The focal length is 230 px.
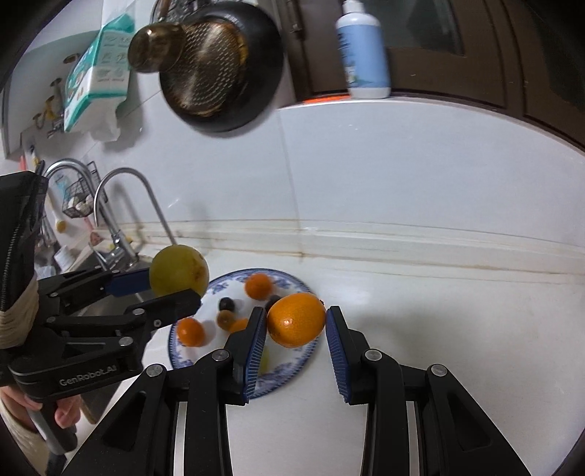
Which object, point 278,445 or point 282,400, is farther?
point 282,400

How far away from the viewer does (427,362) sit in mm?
203

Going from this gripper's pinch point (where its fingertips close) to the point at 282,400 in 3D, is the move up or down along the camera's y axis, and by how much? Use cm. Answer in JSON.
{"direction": "down", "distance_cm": 12.1}

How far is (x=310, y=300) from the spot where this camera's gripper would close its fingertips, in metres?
0.013

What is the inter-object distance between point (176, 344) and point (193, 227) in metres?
0.279

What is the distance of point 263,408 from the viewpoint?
0.646ft

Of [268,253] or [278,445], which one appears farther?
[268,253]

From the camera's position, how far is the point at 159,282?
14.4 cm

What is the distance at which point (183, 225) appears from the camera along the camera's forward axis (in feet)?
1.564

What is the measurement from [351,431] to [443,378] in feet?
0.539

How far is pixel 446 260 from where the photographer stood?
0.306 metres

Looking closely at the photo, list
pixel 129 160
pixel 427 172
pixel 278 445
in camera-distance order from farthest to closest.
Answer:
pixel 129 160 > pixel 427 172 > pixel 278 445

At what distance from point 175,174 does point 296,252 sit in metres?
0.296

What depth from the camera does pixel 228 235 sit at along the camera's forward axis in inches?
17.09

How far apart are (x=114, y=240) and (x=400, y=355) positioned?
0.671 metres

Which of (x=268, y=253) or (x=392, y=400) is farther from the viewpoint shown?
(x=268, y=253)

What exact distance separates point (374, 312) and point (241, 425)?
213mm

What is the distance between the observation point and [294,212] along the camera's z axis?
1.215 feet

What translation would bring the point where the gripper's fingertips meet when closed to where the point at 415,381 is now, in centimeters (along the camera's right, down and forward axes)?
(4.4, 1.2, -6.3)

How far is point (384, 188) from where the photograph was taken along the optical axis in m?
0.293

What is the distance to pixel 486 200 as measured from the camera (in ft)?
0.780

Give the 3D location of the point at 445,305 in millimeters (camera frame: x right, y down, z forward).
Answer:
(208, 75, 256)

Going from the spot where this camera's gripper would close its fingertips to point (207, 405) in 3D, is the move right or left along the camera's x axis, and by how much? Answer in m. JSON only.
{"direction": "left", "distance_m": 0.028}

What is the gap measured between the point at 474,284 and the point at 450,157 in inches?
7.68

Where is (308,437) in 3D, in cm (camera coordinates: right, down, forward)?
(1.2, 18.1, 16.6)

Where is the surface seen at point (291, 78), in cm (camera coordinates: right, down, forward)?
(-0.6, -27.5, 28.1)

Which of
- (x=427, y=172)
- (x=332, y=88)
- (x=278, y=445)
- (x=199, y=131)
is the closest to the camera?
(x=278, y=445)
